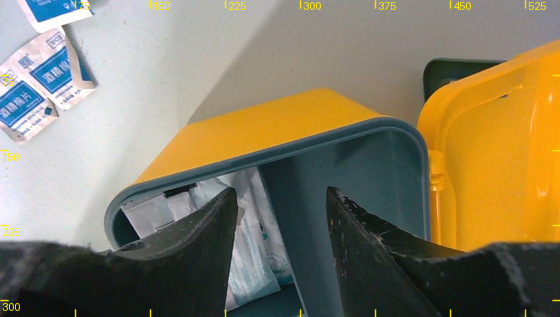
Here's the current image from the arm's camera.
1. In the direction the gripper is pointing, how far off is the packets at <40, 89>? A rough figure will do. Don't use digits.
ten centimetres
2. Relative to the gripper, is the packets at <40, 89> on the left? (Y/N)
Y
